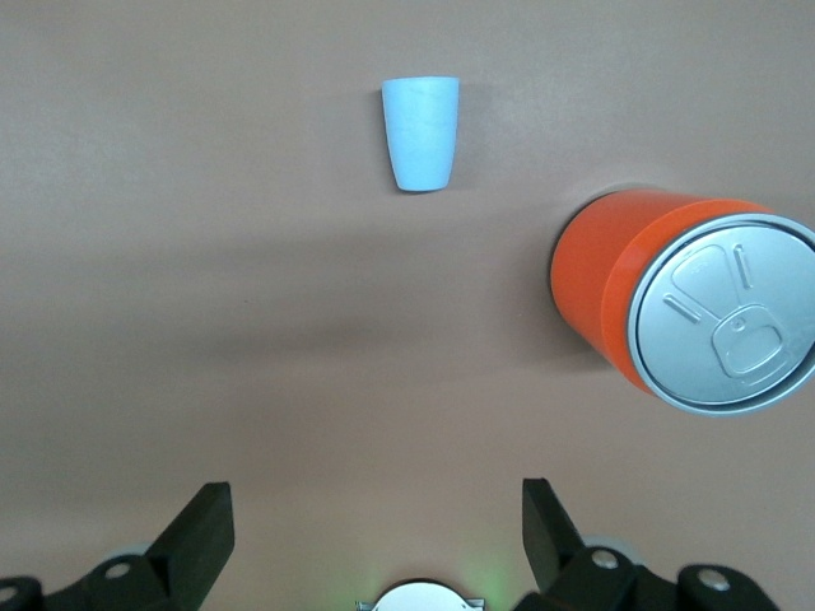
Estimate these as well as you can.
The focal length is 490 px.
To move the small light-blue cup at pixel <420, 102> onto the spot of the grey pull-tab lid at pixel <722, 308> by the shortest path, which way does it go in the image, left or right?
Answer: right
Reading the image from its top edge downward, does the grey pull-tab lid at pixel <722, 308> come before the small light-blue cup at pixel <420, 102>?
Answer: no
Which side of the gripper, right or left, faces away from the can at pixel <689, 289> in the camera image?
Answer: left
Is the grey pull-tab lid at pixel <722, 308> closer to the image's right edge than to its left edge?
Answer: yes
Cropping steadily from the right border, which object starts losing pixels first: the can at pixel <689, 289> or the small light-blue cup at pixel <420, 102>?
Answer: the can
